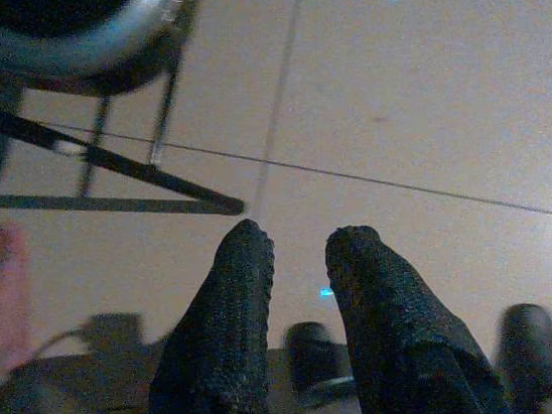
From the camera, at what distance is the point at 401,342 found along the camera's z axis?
62 millimetres

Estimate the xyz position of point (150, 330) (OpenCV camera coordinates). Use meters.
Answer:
(-0.201, 0.199, 0.652)

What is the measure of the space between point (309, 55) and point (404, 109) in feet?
0.591

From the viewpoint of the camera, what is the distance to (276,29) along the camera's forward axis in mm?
699

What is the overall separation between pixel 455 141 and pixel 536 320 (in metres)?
0.296

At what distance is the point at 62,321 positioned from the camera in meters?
0.659

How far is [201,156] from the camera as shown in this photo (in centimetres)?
67.7

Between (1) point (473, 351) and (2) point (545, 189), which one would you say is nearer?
(1) point (473, 351)

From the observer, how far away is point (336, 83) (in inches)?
26.96

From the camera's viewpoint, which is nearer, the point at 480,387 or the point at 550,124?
the point at 480,387

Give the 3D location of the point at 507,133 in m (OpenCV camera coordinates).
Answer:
(0.369, -0.117, 0.659)

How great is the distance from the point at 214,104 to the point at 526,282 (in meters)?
0.568

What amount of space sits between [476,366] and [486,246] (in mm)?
651

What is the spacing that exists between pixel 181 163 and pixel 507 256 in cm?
53.6

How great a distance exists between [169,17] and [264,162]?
40.3 centimetres

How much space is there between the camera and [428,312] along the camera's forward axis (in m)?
0.067

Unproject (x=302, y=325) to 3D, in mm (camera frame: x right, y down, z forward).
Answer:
(42, 186, 640)

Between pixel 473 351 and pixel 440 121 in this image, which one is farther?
pixel 440 121

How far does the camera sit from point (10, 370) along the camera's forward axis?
651 millimetres

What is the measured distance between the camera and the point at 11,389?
25.57 inches

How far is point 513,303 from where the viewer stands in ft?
2.053
